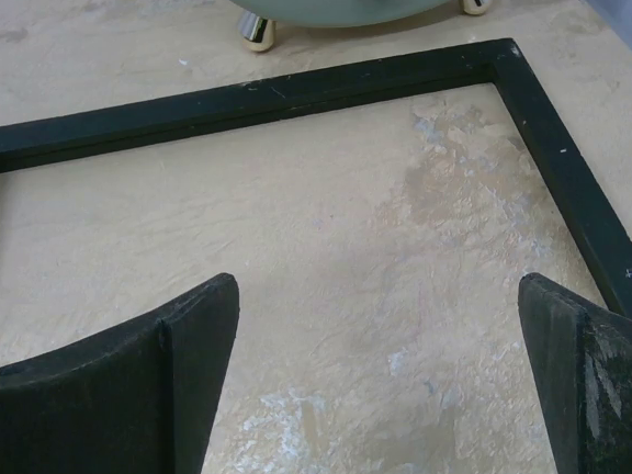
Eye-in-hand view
**At what distance from the camera does point <187, 261> appear?
(A) 0.250 m
(B) 0.420 m
(C) 0.706 m**
A

**Please report the distance between the lens and point <328, 17>.
(A) 0.133 m
(B) 0.291 m**
B

**distance from camera to point <325, 305>?
(A) 0.145 m
(B) 0.352 m
(C) 0.226 m
(D) 0.549 m**
C

**Work out how far point <563, 237> is from the camera's viewpoint.
(A) 0.108 m
(B) 0.225 m**
B

**is point <474, 64> further away than 0.39 m from cam
(A) Yes
(B) No**
B

